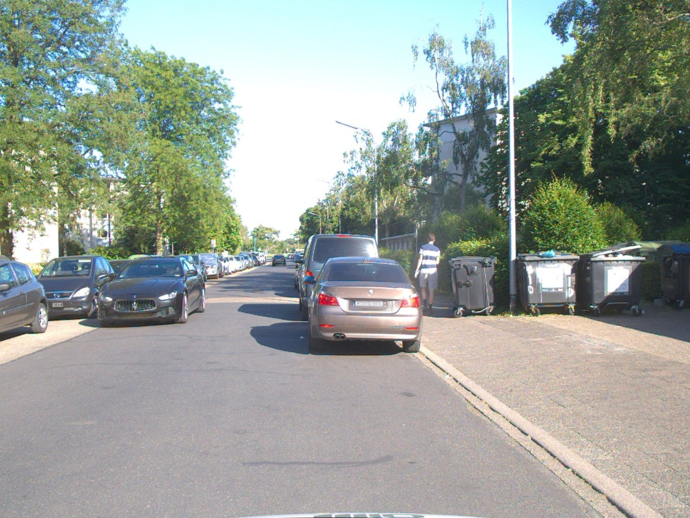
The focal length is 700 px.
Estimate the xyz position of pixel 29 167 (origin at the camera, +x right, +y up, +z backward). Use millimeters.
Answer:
(-13296, 3690, -29114)

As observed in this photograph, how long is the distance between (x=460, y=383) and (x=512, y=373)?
810mm

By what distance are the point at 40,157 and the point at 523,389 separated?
26.6 metres

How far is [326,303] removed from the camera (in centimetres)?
1040

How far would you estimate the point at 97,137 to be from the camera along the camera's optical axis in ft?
103

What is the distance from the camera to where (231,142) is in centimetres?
7500

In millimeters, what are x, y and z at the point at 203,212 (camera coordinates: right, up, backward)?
(-14211, 4482, -69580)

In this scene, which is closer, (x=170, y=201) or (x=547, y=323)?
(x=547, y=323)

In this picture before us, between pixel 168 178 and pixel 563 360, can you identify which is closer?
pixel 563 360

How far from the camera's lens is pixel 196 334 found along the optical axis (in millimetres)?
13155

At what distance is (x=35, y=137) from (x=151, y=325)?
54.7 feet

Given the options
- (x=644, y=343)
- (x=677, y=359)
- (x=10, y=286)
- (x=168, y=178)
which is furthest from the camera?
(x=168, y=178)

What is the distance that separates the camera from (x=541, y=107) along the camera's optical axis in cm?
5839

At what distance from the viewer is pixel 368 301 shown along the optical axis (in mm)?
10538

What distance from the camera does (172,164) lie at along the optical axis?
6738cm

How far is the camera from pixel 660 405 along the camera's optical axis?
683 cm

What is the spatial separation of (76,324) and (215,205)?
5447cm

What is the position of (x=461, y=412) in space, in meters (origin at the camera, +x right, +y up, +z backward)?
(1.14, -1.43, -6.87)

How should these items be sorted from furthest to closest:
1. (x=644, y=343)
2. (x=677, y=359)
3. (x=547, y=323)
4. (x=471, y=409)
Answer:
(x=547, y=323) > (x=644, y=343) > (x=677, y=359) > (x=471, y=409)

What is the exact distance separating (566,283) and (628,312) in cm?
152

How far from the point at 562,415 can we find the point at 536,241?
33.3 feet

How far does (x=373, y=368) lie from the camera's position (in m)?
9.42

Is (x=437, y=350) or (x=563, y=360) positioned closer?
(x=563, y=360)
